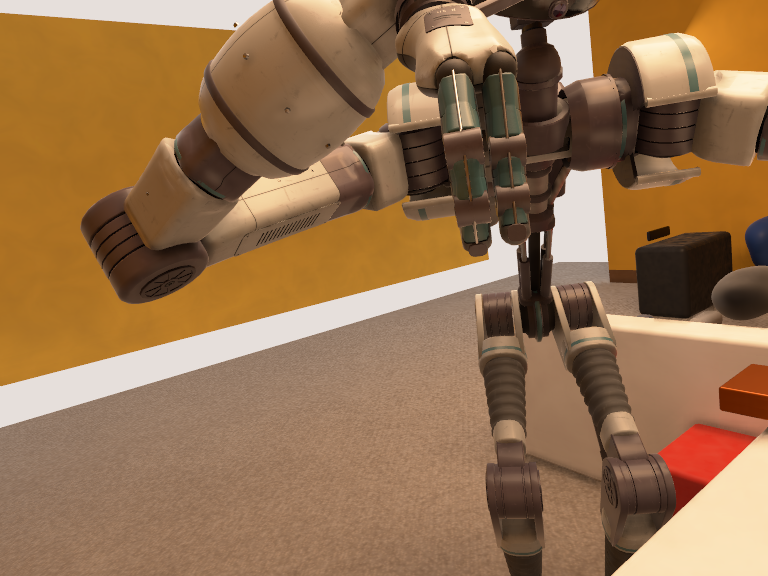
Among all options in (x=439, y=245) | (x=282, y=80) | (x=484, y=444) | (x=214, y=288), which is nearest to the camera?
(x=282, y=80)

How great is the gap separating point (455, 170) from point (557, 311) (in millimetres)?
922

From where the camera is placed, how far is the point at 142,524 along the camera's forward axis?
189.1 cm

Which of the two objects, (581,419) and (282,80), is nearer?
(282,80)

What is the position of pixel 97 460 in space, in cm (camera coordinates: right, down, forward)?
(-139.3, 83.9, 252.2)

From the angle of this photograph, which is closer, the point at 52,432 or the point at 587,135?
the point at 587,135

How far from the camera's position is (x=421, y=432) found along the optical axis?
2300mm

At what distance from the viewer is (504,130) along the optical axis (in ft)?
1.06

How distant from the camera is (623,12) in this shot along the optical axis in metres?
4.24

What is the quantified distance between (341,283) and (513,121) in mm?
5929

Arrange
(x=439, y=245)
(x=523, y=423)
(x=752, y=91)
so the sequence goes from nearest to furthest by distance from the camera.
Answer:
(x=752, y=91) < (x=523, y=423) < (x=439, y=245)

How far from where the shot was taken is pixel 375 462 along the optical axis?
2.09 metres

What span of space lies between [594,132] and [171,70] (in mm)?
5177

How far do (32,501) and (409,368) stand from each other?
1.98 metres

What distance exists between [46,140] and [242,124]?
496.6 cm

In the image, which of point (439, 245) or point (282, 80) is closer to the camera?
point (282, 80)

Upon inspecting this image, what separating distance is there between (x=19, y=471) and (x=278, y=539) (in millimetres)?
1670

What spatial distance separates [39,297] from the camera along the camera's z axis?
4462 millimetres

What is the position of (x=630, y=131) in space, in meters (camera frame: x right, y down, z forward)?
(0.396, -0.251, 0.833)

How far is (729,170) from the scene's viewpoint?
387.2 centimetres

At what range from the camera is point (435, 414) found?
247.0cm

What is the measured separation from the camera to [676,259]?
3312 mm

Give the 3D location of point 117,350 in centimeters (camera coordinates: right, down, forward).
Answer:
(-248.4, 58.3, 483.4)
